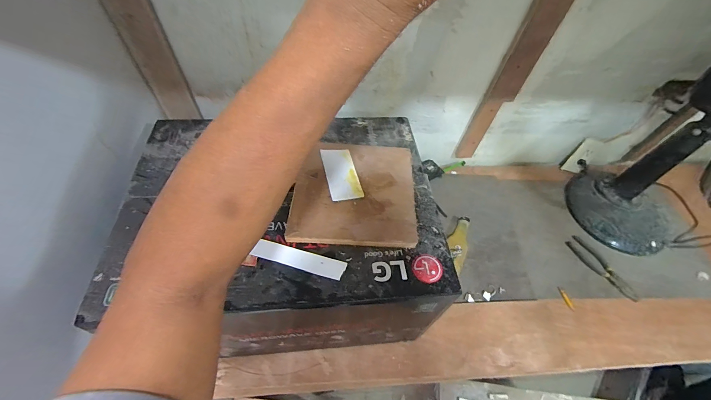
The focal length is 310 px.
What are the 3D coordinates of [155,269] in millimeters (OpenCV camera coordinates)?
(-145, 50, 225)

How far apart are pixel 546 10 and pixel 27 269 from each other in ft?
3.295

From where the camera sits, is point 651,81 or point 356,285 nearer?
point 356,285

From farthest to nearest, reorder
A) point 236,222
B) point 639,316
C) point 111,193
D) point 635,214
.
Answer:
point 635,214
point 639,316
point 111,193
point 236,222

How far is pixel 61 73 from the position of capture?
0.449 m

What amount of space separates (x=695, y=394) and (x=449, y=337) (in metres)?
1.181

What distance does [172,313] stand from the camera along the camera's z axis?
220 millimetres

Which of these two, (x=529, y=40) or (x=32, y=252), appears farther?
(x=529, y=40)

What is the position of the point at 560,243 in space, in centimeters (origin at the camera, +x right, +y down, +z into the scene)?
(60.0, 12.9, 91.0)

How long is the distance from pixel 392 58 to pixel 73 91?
2.046 ft

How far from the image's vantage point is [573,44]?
745mm

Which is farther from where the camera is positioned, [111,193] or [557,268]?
[557,268]

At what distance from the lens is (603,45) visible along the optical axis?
0.747 meters

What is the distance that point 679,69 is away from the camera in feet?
2.616

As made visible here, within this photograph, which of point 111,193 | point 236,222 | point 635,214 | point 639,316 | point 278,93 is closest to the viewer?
point 278,93

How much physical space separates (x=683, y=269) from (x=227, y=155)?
1.242 metres

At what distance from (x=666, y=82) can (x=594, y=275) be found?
0.551 m

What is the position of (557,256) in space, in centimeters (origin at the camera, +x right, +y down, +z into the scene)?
(58.3, 16.3, 89.4)

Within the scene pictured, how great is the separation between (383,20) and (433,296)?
15.49 inches

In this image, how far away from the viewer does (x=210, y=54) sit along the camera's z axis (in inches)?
27.10

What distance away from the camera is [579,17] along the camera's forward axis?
0.687 metres

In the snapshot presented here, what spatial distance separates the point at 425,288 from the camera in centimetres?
47.2

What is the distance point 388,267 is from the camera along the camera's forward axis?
0.488 metres
